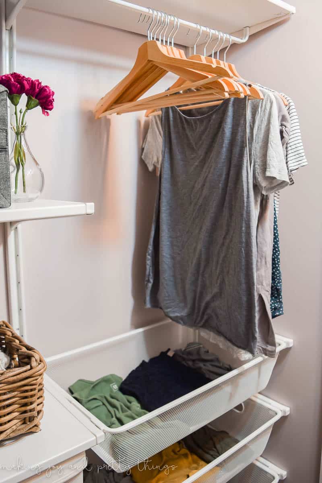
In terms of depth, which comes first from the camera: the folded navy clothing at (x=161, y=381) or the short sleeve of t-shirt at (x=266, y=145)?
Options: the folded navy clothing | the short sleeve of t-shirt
the short sleeve of t-shirt
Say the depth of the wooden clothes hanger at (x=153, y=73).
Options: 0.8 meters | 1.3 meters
1.3 meters
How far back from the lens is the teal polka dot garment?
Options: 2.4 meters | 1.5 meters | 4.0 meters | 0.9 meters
1.5 meters
